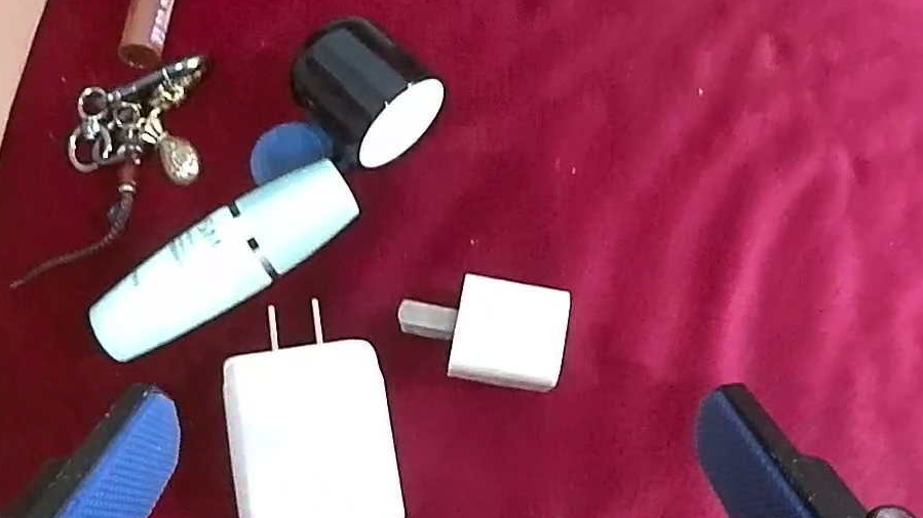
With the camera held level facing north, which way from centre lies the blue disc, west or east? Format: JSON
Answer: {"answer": "west"}
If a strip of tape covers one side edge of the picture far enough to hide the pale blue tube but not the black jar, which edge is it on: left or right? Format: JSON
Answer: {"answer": "left"}
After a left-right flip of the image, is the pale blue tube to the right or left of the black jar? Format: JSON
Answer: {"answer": "right"}
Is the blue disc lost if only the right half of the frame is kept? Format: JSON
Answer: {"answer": "yes"}
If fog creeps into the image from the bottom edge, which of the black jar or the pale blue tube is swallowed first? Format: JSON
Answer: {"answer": "the pale blue tube"}
